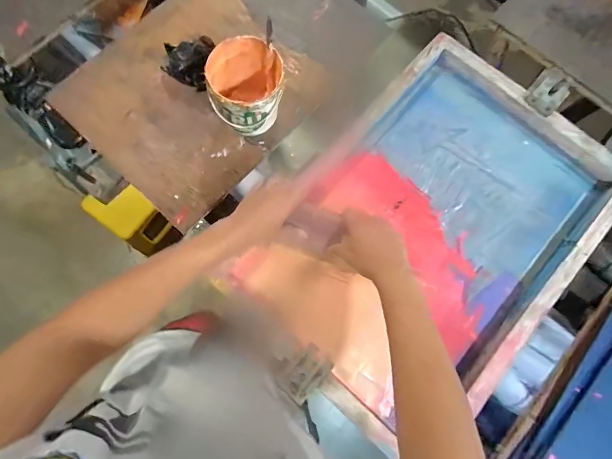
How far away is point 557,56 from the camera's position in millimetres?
801

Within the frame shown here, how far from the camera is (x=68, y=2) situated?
0.74 meters

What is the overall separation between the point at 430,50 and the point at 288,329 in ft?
2.00

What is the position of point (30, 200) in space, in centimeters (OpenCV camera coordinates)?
(-118.2, -12.7, 141.2)

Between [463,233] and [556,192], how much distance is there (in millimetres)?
197

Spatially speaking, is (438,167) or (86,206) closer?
(438,167)

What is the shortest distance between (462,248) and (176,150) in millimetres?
556

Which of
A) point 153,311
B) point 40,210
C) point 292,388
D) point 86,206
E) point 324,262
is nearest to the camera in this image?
point 153,311

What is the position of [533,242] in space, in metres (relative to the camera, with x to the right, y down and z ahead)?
(0.408, 0.021, 0.674)

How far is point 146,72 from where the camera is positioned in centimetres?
69.0

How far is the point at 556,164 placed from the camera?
707 millimetres

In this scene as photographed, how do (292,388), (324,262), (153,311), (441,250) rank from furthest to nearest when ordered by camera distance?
1. (441,250)
2. (324,262)
3. (292,388)
4. (153,311)

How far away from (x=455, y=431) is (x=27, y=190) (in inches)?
68.18

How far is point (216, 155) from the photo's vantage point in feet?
2.14

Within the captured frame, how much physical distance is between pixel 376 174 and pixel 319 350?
0.33m

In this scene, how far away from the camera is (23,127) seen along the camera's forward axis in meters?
1.45

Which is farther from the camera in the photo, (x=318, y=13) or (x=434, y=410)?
(x=318, y=13)

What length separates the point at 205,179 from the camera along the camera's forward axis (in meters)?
0.65

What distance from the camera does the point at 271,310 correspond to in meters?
0.58

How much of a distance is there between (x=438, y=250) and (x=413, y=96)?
1.051ft

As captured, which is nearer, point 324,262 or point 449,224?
point 324,262

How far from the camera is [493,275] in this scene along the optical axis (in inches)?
25.57

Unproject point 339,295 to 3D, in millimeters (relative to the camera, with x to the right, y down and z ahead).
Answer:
(52, 105, 577)
